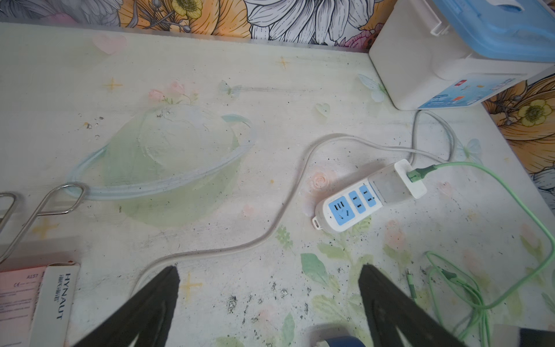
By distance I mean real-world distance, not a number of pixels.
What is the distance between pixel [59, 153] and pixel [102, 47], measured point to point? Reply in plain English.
roughly 0.205 meters
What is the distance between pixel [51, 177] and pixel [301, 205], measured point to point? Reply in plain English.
roughly 0.356 meters
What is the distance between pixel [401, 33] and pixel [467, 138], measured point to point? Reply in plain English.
roughly 0.298 meters
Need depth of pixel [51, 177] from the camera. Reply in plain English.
0.264 meters or so.
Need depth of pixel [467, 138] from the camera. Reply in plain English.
About 0.480 meters.
